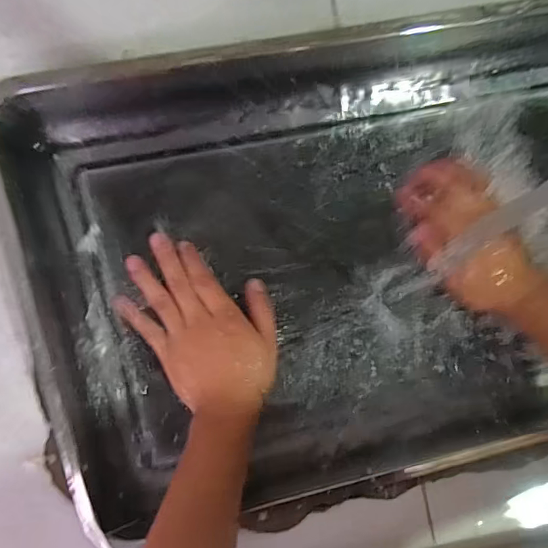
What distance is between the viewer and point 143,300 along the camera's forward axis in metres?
0.430

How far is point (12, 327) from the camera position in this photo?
0.394 meters

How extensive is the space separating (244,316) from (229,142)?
0.166 metres

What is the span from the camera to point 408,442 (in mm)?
421

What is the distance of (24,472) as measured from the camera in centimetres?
37.0

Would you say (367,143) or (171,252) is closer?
(171,252)

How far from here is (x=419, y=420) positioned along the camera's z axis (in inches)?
16.82

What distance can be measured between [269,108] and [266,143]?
0.096 ft

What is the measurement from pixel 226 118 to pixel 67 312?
22.8cm

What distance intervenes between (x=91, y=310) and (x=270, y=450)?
20.6cm

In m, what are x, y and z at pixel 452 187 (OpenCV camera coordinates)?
(0.167, -0.075, 0.450)

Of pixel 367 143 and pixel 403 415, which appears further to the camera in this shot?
pixel 367 143

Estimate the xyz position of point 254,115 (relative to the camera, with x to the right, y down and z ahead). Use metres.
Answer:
(-0.016, -0.138, 0.472)

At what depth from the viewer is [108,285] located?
43.7 cm

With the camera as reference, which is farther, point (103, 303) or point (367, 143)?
point (367, 143)

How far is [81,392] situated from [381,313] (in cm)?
28.6

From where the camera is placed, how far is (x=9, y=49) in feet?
1.492

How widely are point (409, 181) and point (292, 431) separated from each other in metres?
0.262

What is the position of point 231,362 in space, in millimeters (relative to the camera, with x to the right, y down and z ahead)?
(-36, 80, 396)

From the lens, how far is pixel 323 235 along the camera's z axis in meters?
0.463

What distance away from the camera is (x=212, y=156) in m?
0.468
